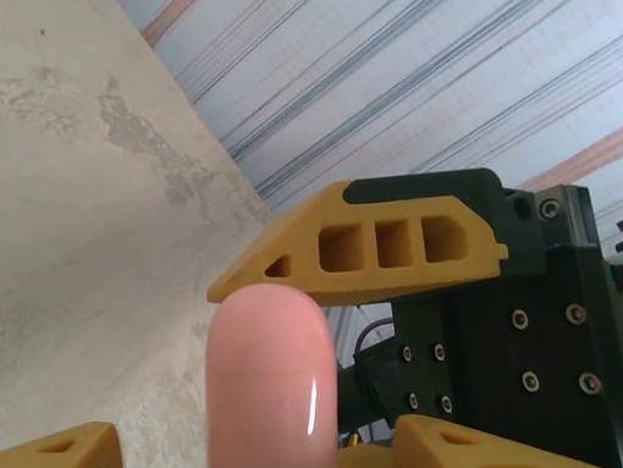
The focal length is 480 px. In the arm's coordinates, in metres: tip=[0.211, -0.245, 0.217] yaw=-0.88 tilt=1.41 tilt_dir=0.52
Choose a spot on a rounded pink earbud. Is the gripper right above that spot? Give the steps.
Rounded pink earbud: pixel (271, 414)
Going straight down, the gripper lands: below the picture
Offset right in the picture ≈ -0.008 m
Offset up in the picture ≈ -0.004 m
Picture right, in the arm's axes = (cos(yaw), sin(yaw)) = (cos(-0.88), sin(-0.88)) = (0.637, -0.771)
Picture up, in the arm's axes = (-sin(yaw), cos(yaw)) = (0.771, 0.637)
Move = offset right · picture right + offset up · picture up = -0.008 · (0.637, -0.771) + (-0.004) · (0.771, 0.637) = (-0.008, 0.004) m
New position = tip + move = (0.211, -0.245) + (-0.008, 0.004) = (0.203, -0.241) m
Length of the move = √((-0.008)² + 0.004²) = 0.009 m
Lined up (within 0.02 m)? 0.009 < 0.02, so yes
